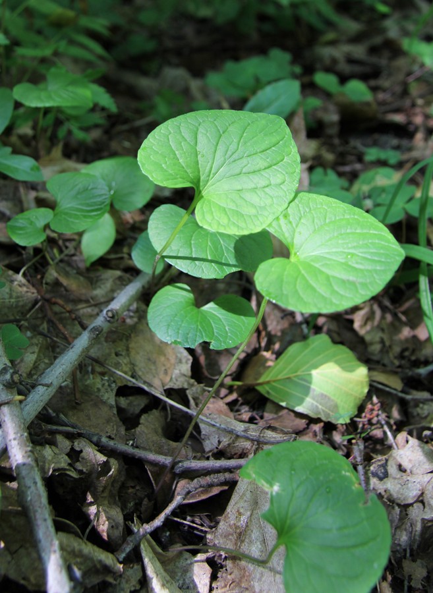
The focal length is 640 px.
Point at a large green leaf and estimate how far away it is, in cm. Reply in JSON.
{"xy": [227, 167], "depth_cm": 30.8}
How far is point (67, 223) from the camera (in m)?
0.35
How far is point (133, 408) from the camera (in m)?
0.35
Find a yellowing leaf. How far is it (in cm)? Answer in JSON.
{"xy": [317, 379], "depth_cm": 36.8}
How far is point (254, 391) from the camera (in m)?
0.38
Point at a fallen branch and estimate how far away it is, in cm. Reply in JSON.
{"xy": [170, 509], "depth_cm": 29.9}
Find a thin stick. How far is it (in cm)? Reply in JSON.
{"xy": [183, 408], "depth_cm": 33.7}
